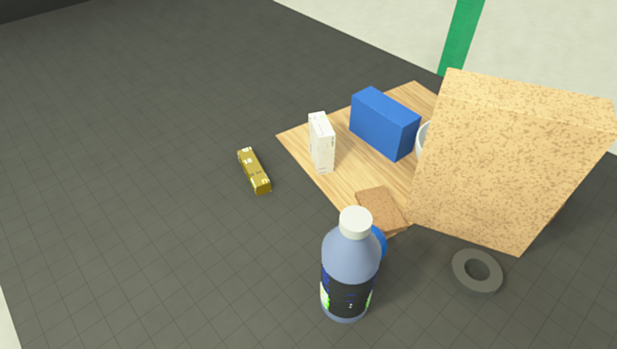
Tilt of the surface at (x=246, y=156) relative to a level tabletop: 0 degrees
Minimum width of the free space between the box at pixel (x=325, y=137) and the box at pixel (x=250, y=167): 8.4 centimeters
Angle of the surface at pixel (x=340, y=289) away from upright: 0 degrees
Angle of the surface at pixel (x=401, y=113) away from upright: 90 degrees
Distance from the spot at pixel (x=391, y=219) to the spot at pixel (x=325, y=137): 15.7 centimeters
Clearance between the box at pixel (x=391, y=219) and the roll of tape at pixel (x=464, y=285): 7.3 centimeters
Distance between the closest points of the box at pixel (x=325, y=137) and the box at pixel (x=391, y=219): 6.2 centimeters
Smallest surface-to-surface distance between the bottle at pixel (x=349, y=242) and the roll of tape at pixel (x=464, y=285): 11.3 centimeters
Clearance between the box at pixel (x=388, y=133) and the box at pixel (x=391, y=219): 6.6 centimeters
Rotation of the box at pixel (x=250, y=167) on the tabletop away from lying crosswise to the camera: 64 degrees
